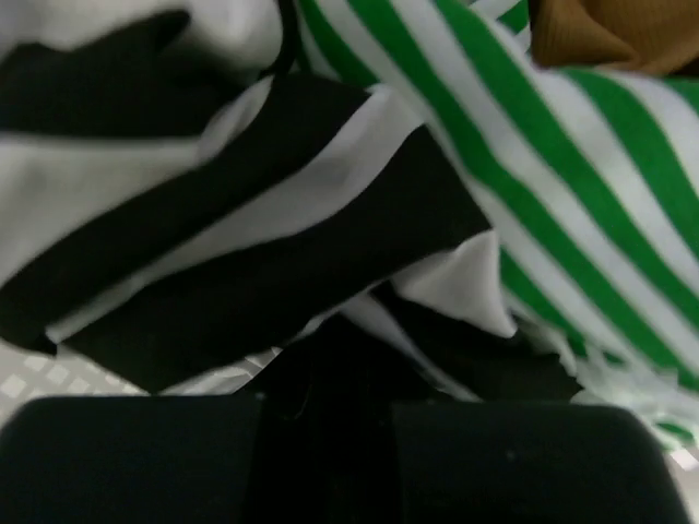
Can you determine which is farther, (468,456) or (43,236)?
(43,236)

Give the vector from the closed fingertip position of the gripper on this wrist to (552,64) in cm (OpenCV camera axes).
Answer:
(7.5, -9.2, 0.4)

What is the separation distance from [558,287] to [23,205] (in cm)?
13.1

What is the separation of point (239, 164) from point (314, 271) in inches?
1.16

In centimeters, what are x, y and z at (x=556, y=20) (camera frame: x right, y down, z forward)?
(7.3, -8.7, 15.0)

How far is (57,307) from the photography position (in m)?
0.089

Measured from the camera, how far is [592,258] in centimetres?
11.5

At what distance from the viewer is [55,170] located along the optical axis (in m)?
0.089

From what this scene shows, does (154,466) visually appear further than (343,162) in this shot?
No

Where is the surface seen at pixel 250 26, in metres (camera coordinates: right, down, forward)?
(-0.025, -0.059, 0.104)

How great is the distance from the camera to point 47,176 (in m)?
0.089

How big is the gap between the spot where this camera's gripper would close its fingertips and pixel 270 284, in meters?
0.056

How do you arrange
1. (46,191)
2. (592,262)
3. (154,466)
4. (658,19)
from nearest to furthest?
1. (154,466)
2. (46,191)
3. (592,262)
4. (658,19)

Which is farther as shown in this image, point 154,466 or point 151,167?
point 151,167

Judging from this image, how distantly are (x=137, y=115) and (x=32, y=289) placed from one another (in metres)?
0.043

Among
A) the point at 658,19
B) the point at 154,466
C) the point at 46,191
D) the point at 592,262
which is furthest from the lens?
the point at 658,19

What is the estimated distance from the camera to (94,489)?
0.030 meters

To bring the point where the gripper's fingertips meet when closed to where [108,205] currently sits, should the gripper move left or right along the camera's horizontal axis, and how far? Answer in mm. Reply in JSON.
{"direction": "left", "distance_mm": 51}

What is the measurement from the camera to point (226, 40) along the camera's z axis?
0.338 ft

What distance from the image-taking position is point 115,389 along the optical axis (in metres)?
0.191

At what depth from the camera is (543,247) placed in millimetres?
116

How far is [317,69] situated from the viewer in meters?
0.114

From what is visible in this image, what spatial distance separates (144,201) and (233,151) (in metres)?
0.022

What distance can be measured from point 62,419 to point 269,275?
6.6 centimetres

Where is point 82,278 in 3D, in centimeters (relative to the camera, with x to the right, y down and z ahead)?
(-5.7, 0.3, 8.9)
